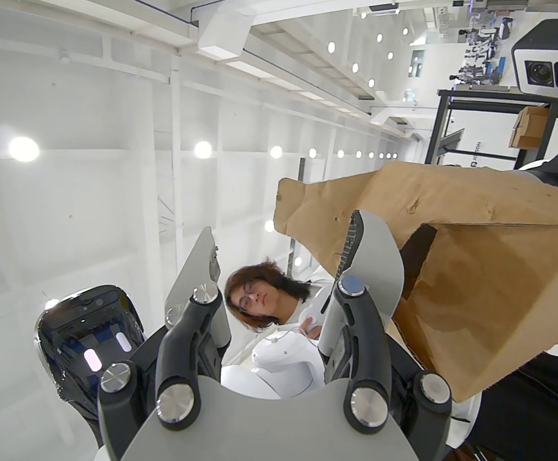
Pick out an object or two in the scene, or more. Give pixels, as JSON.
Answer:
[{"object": "carton", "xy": [493, 285]}]

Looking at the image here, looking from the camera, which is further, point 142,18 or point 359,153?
point 359,153

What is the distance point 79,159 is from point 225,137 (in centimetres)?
218.2

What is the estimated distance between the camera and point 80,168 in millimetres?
3339

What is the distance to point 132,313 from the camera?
486 mm

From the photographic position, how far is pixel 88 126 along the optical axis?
10.709 ft

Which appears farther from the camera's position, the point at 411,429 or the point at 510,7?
the point at 510,7

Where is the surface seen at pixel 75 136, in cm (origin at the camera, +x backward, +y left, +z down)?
(-320.6, 259.6, -119.2)

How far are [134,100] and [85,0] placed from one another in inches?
46.21

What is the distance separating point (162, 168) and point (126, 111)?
89.4cm

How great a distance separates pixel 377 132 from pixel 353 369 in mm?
7387

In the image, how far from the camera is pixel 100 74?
3189 mm

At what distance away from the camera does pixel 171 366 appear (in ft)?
0.220

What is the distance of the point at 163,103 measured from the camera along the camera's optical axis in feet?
12.367

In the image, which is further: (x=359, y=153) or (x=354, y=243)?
(x=359, y=153)

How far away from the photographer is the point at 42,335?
0.385 metres

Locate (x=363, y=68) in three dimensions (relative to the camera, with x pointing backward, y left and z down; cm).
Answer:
(-525.8, -172.0, -341.8)

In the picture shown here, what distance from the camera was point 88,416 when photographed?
1.287 feet
